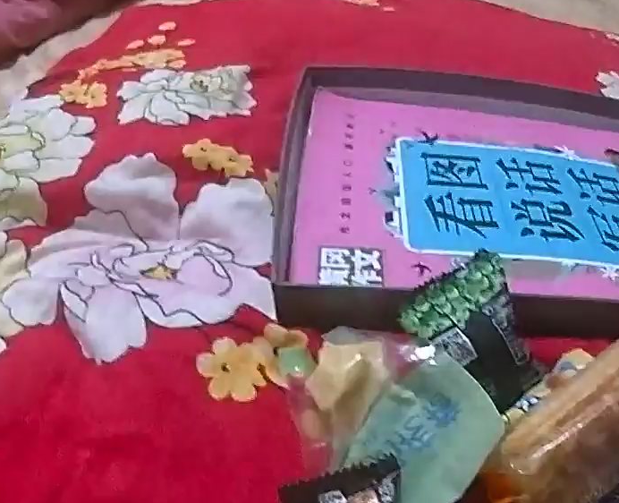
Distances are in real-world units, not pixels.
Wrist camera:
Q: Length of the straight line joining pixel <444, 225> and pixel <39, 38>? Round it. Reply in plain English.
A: It's about 0.61m.
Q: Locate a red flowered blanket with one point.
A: <67, 487>
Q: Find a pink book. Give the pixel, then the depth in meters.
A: <514, 210>, 0.31m
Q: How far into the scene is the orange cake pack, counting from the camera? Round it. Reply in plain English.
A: The orange cake pack sits about 0.16m away.
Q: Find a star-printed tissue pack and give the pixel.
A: I can't tell, because I don't see any star-printed tissue pack.
